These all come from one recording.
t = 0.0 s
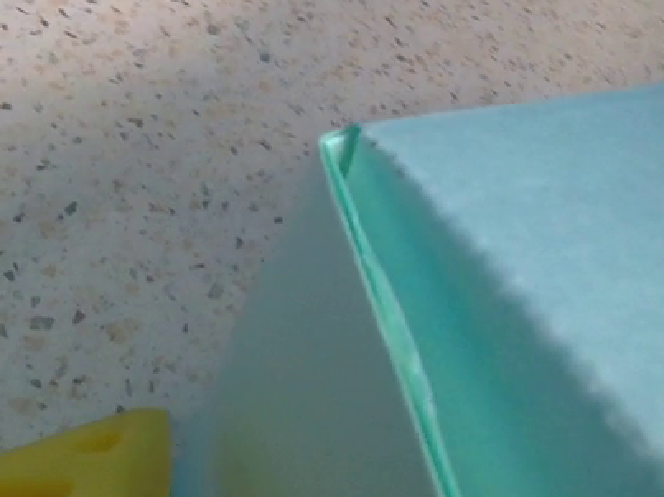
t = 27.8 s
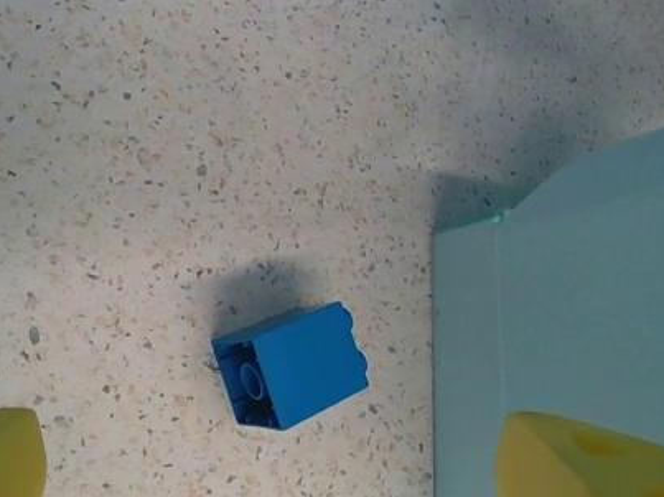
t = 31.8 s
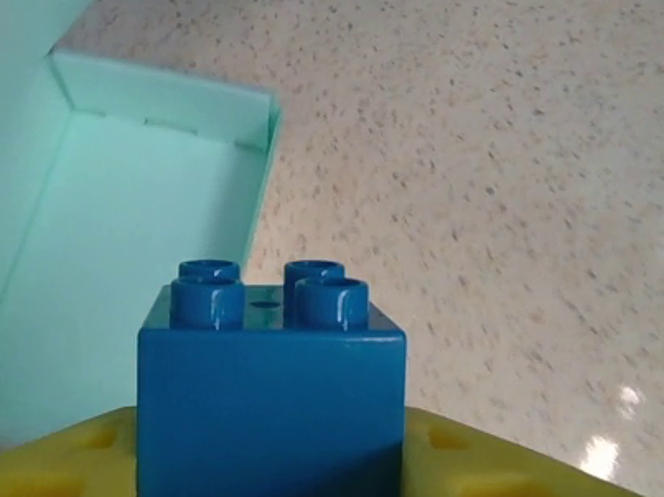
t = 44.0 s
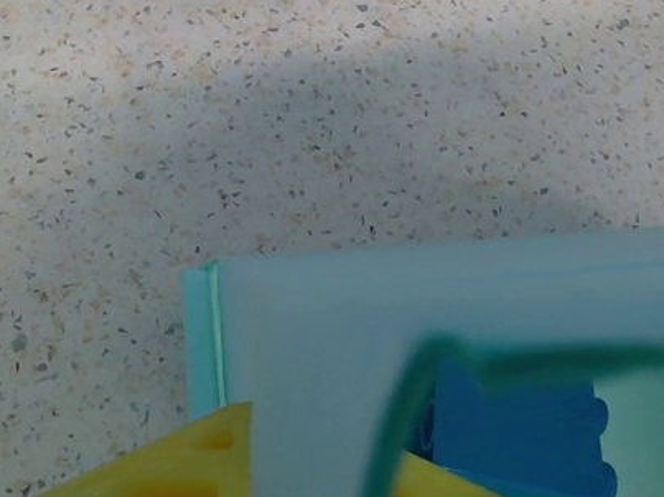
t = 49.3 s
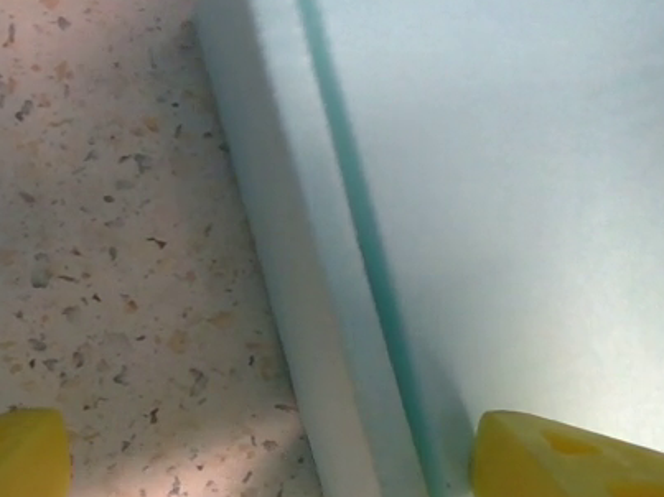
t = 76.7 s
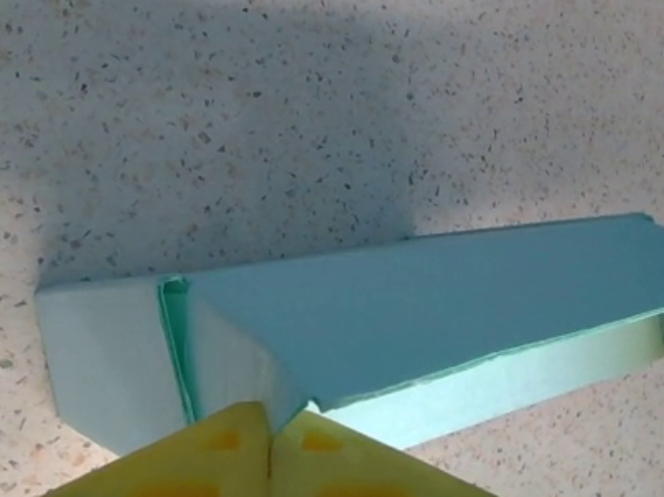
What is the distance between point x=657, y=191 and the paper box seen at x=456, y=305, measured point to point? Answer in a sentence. It comes to 32.0 cm.
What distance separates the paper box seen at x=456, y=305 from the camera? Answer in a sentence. It's roughly 13.1 cm from the lens.
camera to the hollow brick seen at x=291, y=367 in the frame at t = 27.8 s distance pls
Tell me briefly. Looks like 21.3 cm.
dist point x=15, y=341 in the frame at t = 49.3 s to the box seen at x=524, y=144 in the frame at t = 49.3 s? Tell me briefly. About 9.1 cm, straight-line.
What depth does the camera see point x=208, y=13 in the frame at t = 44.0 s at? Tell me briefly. 22.9 cm, roughly.
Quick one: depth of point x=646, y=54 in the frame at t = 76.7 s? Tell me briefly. Estimated at 40.0 cm.
